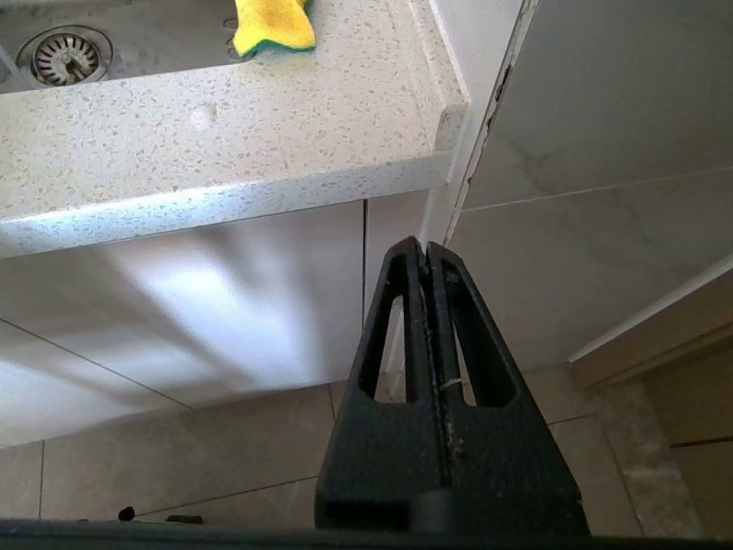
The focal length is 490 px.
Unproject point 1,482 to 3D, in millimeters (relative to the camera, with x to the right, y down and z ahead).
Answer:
(-832, 471, 1105)

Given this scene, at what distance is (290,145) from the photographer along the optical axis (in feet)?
1.064

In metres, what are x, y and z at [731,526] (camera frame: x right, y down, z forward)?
(0.765, 0.527, 1.000)

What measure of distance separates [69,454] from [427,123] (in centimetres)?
120.0

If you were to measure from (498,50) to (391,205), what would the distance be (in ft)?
0.611

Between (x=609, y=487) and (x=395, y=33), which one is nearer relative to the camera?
(x=395, y=33)

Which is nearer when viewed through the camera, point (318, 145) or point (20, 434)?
point (318, 145)

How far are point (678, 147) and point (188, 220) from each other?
1.182ft

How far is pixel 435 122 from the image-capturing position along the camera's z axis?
31.3cm

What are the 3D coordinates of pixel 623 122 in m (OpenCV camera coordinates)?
(0.165, -0.098, 0.313)

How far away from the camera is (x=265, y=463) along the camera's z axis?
112.9cm

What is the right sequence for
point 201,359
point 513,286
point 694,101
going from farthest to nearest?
point 201,359 → point 513,286 → point 694,101

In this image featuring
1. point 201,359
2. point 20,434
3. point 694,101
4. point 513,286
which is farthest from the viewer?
point 20,434

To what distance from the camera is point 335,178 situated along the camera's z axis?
1.065ft

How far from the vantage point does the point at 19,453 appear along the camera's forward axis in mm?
1126

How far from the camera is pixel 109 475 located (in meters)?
1.113

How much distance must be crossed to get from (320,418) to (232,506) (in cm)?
27.1

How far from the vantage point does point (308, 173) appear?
1.041 ft

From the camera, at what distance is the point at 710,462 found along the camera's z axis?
1.017 meters

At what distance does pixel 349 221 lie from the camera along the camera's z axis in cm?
42.7

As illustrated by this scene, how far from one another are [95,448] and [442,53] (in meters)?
1.196

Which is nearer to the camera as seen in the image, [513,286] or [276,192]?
[276,192]

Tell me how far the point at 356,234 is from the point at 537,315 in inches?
16.52
